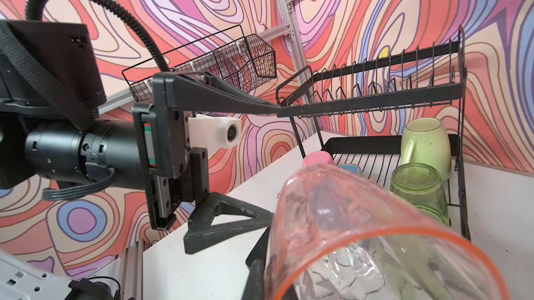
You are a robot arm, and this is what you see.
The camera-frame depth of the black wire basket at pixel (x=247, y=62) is 67.3cm.
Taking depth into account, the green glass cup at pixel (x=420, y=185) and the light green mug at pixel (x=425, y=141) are 11.7cm apart.
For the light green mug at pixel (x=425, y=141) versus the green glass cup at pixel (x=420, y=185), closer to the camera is the green glass cup.
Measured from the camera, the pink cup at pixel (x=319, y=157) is 43.8cm away.
